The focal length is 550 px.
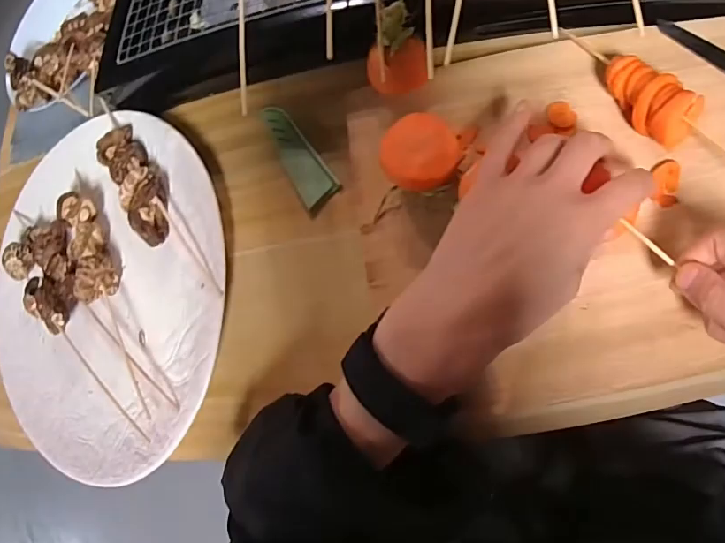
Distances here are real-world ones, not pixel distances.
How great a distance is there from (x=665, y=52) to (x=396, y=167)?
8.02 inches

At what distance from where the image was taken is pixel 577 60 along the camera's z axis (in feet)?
1.076

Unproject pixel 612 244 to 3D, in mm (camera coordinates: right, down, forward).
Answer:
(150, -16, 303)

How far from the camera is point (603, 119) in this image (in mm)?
323

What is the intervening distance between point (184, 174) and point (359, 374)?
24.0 centimetres

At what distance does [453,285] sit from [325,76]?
24.7 centimetres

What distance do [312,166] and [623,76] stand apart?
0.224 m

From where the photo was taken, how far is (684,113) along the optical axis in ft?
0.903

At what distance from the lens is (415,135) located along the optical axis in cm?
32.4

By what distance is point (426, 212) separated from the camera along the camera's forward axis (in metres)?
0.343

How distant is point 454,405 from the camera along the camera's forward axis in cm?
26.2

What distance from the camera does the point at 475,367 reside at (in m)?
0.241

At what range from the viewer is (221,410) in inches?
15.40

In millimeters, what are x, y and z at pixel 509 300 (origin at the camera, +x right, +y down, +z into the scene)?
(65, 13, 236)

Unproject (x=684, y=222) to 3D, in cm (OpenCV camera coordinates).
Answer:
(19.4, -2.9, 28.7)

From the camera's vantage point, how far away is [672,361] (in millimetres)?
280
